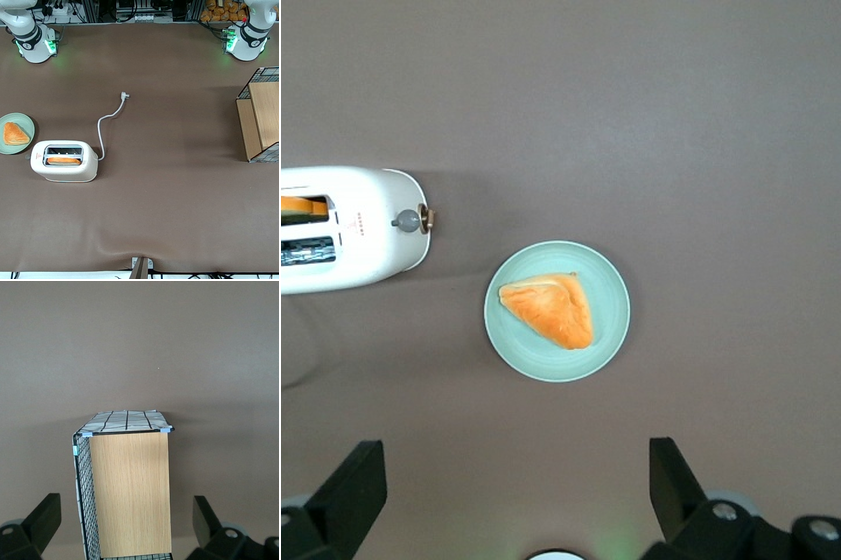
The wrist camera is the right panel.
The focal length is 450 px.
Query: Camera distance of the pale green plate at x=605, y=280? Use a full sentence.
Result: Seen from the camera, the pale green plate at x=605, y=280 lies at a depth of 62.3 cm.
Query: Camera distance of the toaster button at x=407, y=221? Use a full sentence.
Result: Seen from the camera, the toaster button at x=407, y=221 lies at a depth of 47.0 cm.
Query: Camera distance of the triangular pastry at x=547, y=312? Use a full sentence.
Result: Seen from the camera, the triangular pastry at x=547, y=312 lies at a depth of 59.1 cm.
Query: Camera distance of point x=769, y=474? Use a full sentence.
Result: Seen from the camera, point x=769, y=474 lies at a depth of 69.0 cm.
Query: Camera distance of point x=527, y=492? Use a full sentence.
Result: Seen from the camera, point x=527, y=492 lies at a depth of 68.4 cm.
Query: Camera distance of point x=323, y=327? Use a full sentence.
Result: Seen from the camera, point x=323, y=327 lies at a depth of 63.3 cm.
